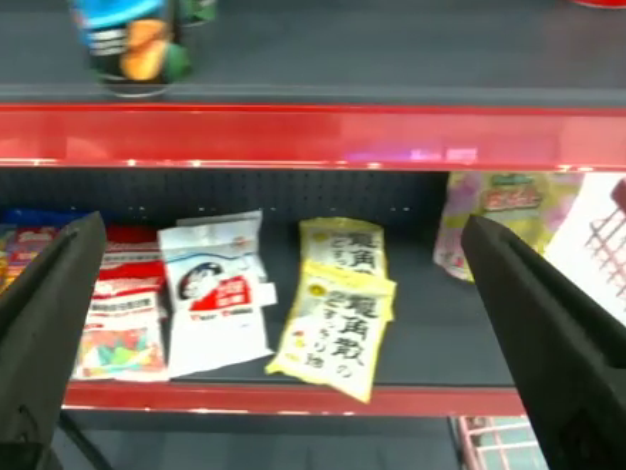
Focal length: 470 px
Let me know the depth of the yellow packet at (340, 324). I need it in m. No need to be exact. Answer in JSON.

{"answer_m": 0.64}

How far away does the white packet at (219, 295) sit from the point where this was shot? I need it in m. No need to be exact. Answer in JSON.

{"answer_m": 0.65}

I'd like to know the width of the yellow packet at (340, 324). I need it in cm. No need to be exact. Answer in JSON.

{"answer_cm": 12}

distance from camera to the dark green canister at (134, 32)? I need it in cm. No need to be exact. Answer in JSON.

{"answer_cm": 27}

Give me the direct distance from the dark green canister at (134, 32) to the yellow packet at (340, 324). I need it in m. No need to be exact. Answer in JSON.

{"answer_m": 0.47}

